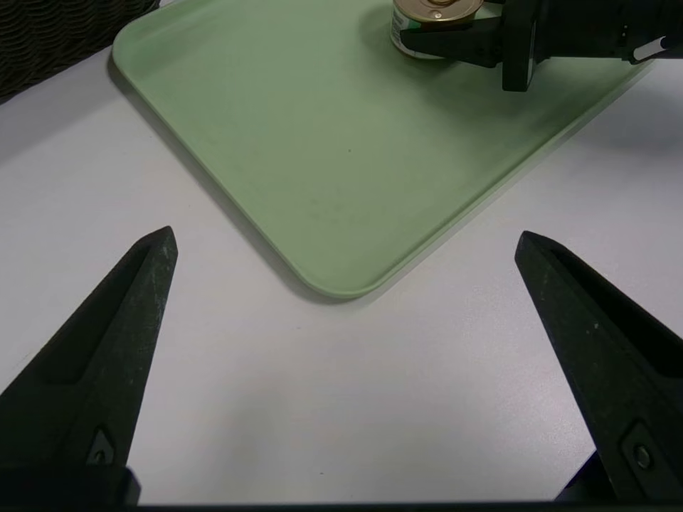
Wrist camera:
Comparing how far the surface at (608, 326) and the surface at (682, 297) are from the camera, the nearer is the surface at (608, 326).
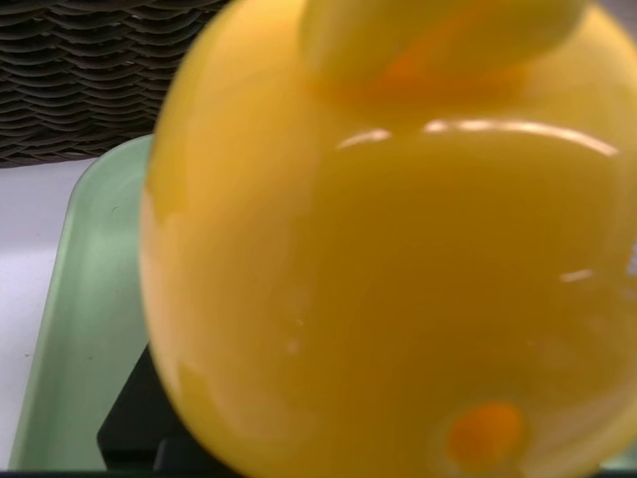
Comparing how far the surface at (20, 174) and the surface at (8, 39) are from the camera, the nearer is the surface at (8, 39).
